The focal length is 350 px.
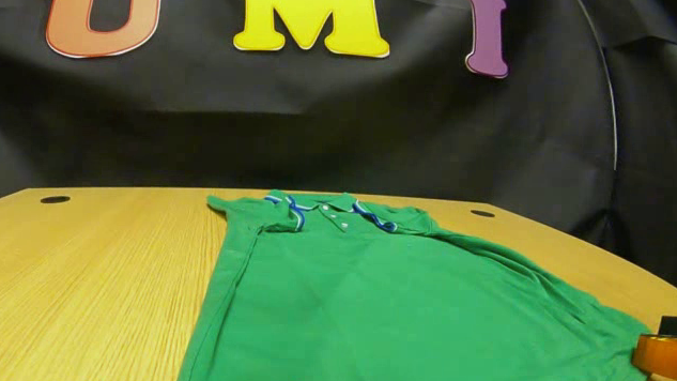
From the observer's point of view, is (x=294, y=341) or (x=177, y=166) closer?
(x=294, y=341)

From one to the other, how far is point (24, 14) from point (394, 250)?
3.060 ft

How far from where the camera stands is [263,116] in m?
0.669

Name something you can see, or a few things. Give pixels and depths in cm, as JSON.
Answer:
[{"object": "green polo shirt", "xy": [373, 334], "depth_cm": 20.9}]

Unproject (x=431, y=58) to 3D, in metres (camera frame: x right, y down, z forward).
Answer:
(0.242, -0.341, 0.726)

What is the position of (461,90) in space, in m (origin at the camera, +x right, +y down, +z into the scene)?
(0.315, -0.273, 0.763)

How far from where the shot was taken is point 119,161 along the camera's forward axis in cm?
61.0

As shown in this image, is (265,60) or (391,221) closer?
(391,221)

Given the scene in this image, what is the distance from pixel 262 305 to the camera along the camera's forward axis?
8.77 inches

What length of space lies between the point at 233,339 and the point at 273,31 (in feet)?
2.181

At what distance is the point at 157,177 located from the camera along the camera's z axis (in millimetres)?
641

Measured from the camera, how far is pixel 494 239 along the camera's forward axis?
0.481m

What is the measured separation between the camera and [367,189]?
763 millimetres

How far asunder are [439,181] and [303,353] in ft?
2.264

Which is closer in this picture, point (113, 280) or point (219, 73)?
point (113, 280)

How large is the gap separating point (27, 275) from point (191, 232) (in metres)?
0.193

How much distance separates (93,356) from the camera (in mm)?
126

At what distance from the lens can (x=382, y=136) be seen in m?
0.741
